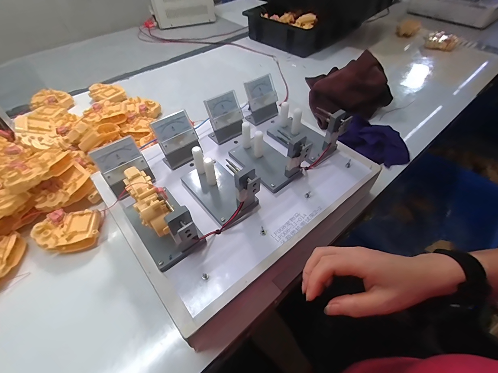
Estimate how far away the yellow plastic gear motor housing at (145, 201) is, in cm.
30.4
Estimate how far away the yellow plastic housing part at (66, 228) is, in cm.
40.5
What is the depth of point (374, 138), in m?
0.542
